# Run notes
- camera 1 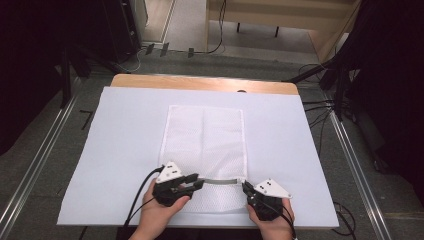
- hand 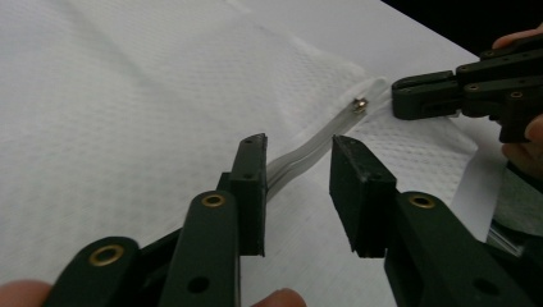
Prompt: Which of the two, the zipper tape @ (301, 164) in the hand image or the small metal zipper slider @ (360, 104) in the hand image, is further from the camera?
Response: small metal zipper slider

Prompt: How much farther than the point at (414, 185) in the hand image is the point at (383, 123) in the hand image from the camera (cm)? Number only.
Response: 2.9

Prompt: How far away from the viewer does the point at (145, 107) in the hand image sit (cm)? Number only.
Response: 17.2

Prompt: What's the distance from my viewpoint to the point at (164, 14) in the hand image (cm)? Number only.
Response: 23.7

